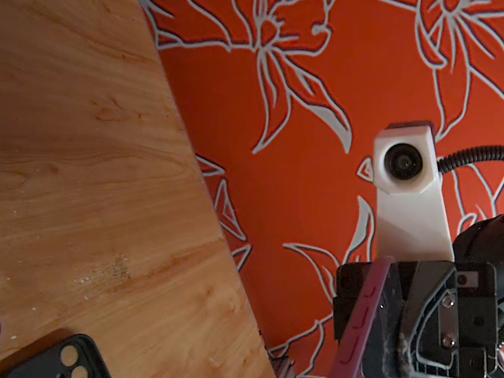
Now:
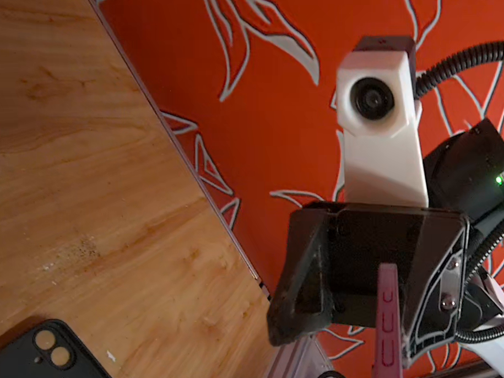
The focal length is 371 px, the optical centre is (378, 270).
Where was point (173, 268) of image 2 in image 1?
[190, 302]
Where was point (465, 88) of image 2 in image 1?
[480, 177]
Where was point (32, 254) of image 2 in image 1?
[73, 265]
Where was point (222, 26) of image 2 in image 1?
[268, 90]
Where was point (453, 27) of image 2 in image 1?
[474, 126]
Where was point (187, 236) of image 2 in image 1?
[204, 273]
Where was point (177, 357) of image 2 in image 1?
out of view
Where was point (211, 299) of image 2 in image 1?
[218, 340]
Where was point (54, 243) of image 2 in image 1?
[93, 257]
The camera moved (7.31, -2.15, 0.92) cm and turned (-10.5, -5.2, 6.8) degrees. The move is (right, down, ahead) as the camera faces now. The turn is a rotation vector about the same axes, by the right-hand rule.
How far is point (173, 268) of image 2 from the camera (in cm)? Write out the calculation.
Same point in image 1: (190, 302)
Lens distortion: small
Corrected for the turn = (190, 302) rotated by (10.5, 5.2, -6.8) degrees = (232, 253)
Shift in x = 232 - 173 = 59 px
Pixels from centre = 232 - 378 = -146 px
Depth = (focal length * move right - pixels from centre * move ahead) / shift = (371 * 7.31 - (-146) * 0.92) / 59 = (2712.01 - (-134.32)) / 59 = 2846.33 / 59 = 48.2 cm
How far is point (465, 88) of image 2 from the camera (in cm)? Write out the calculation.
Same point in image 1: (480, 177)
Lens distortion: small, but non-square pixels can throw off triangulation
Depth ~ 59.5 cm
